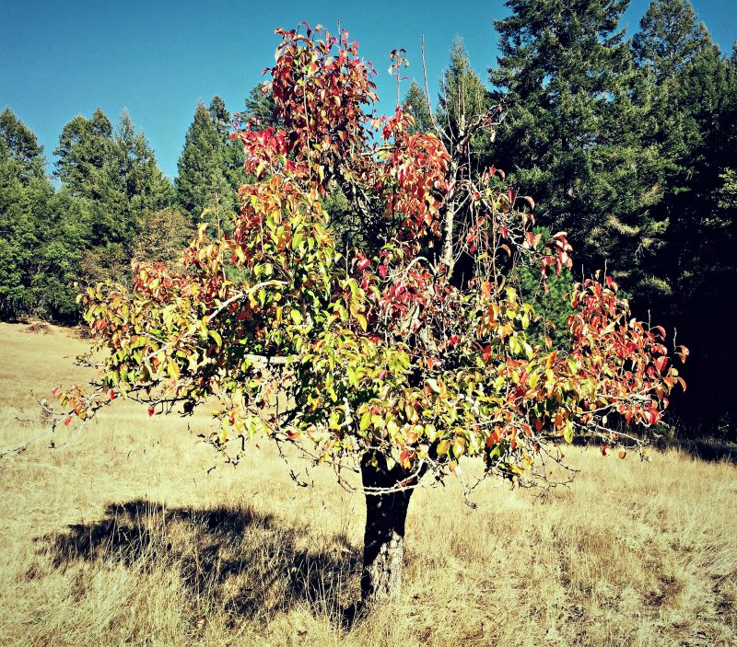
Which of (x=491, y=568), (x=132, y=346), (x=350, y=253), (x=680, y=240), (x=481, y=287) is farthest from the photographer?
(x=680, y=240)

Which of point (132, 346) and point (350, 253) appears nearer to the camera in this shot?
point (132, 346)

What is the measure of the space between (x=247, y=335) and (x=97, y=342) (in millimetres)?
1321

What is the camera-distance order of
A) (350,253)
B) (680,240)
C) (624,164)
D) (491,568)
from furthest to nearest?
(624,164) → (680,240) → (491,568) → (350,253)

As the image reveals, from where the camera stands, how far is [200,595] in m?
5.37

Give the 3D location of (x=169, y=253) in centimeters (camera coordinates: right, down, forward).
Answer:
(-1762, -619, 4184)

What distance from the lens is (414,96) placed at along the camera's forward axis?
51125 millimetres

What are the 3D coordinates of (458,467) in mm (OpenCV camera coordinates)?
(655, 1055, 3453)

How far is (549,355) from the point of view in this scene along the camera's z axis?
302 centimetres

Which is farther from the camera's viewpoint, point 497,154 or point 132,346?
point 497,154

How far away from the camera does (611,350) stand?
374cm

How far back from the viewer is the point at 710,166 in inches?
724

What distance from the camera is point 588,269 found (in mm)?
24672

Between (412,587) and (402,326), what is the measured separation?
3.65 metres

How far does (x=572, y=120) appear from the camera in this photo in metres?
24.8

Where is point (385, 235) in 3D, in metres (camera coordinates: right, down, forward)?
(0.18, -0.96, 5.13)

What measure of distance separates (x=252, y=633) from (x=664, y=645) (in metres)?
4.36

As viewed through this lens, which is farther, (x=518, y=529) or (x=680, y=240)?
(x=680, y=240)

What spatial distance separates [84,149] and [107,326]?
75.8 m

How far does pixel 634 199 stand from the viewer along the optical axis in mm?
24203

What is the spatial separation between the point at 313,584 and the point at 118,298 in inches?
170

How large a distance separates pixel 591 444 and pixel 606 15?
25.1 m

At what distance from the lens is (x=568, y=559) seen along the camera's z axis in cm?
704
